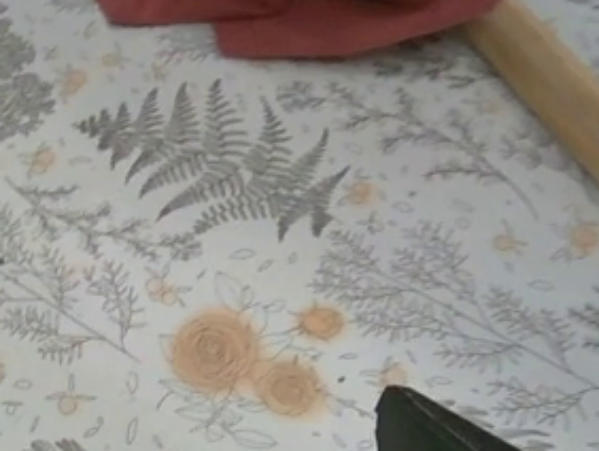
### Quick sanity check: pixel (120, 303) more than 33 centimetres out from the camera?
Yep

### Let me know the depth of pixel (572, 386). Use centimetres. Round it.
Depth: 42 centimetres.

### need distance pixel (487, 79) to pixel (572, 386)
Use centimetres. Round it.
Approximately 19 centimetres.

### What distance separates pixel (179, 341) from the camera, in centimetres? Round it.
Estimated at 42 centimetres.

